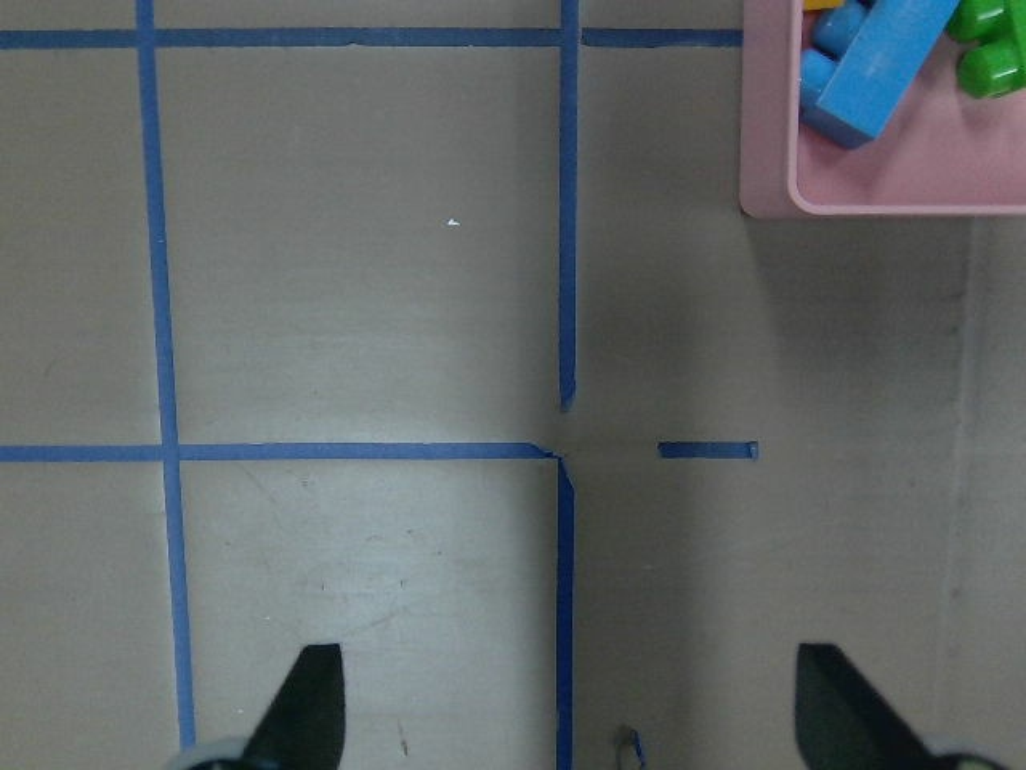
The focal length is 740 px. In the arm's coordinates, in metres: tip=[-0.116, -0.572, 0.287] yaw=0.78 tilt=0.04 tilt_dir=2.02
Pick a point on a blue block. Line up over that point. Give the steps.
Blue block: at (863, 63)
Where the gripper would land: (535, 445)
Gap right in the picture: about 0.175 m
Gap up in the picture: about 0.205 m
Picture right, in the arm's axes = (cos(yaw), sin(yaw)) = (cos(0.78), sin(0.78)) = (0.711, 0.703)
Picture up, in the arm's axes = (-sin(yaw), cos(yaw)) = (-0.703, 0.711)
Move = gap right * picture right + gap up * picture up = 0.175 * (0.711, 0.703) + 0.205 * (-0.703, 0.711) = (-0.020, 0.269) m
Target = tip + move = (-0.116, -0.572) + (-0.020, 0.269) = (-0.136, -0.303) m
Length of the move = sqrt((-0.020)^2 + 0.269^2) = 0.270 m
Lined up already (within 0.02 m)? 0.270 >= 0.02, so no
